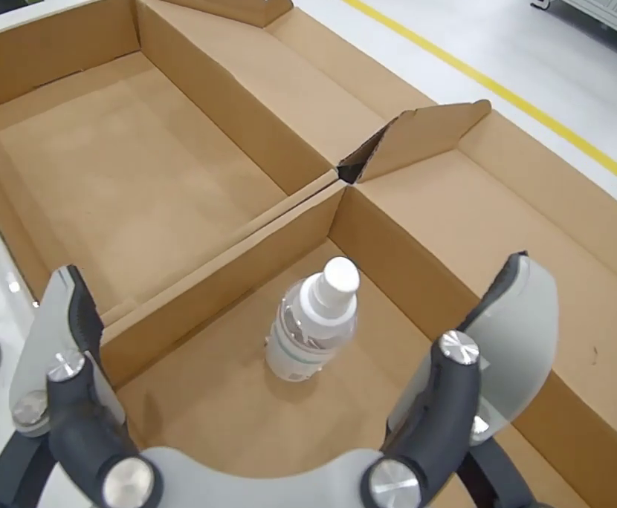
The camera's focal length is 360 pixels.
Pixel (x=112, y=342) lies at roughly 0.186m from the camera.
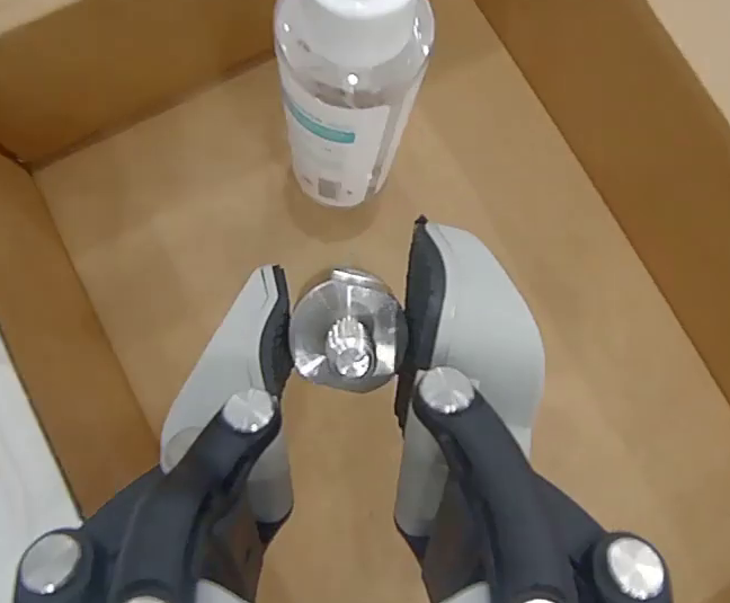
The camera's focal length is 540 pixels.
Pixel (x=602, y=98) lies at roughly 0.199m from the camera.
